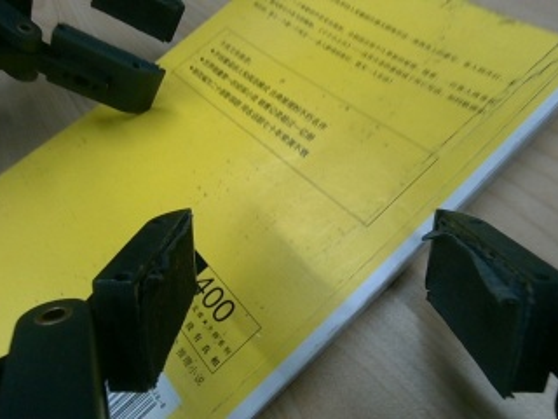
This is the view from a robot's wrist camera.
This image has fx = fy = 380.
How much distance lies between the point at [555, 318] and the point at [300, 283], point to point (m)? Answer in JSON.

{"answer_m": 0.077}

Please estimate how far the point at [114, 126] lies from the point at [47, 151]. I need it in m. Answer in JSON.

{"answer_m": 0.037}

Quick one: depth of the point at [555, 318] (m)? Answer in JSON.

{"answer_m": 0.061}

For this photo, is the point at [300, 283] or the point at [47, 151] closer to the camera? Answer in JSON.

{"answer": "point at [300, 283]"}

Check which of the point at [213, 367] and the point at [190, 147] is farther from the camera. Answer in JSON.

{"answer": "point at [190, 147]"}

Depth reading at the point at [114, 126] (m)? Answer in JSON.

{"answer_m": 0.184}

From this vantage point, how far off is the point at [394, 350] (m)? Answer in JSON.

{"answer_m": 0.116}

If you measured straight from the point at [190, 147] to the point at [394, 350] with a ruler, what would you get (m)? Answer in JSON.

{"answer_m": 0.115}

